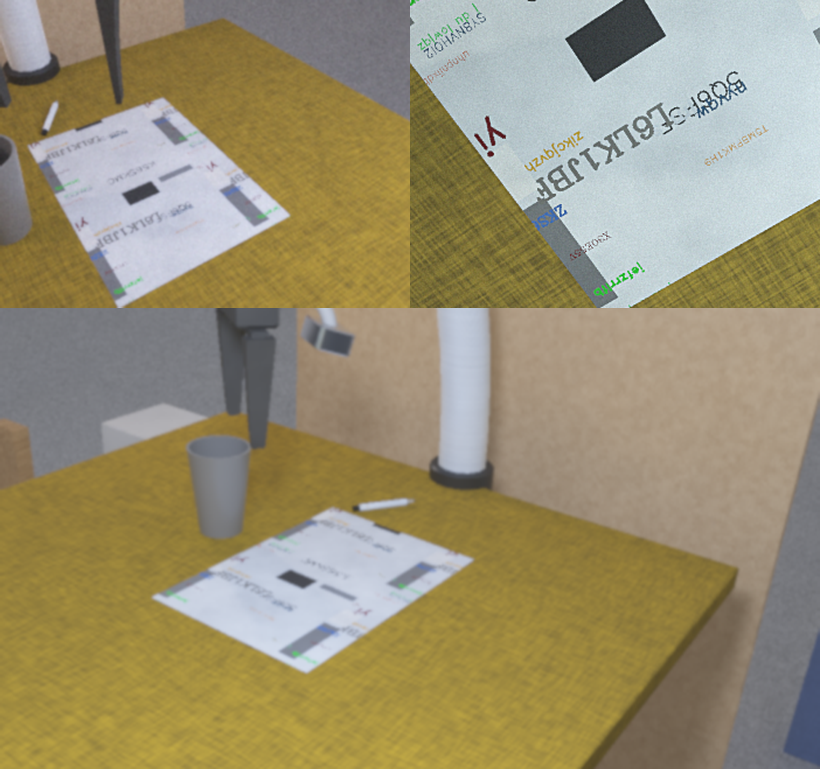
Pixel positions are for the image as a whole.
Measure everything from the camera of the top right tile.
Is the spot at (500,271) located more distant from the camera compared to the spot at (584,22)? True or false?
True.
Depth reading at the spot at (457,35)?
24.2 centimeters.
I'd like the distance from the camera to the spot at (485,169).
26.4 centimeters.
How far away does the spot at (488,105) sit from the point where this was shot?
25.3 centimeters.
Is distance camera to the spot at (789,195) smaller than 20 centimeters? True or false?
False.
